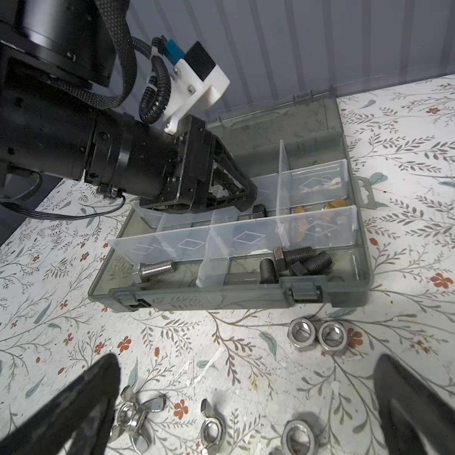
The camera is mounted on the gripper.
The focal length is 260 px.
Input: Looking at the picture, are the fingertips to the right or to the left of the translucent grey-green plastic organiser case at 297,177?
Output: Left.
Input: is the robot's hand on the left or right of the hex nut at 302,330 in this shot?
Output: Left.
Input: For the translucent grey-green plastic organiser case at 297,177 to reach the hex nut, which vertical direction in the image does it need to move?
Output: Down.
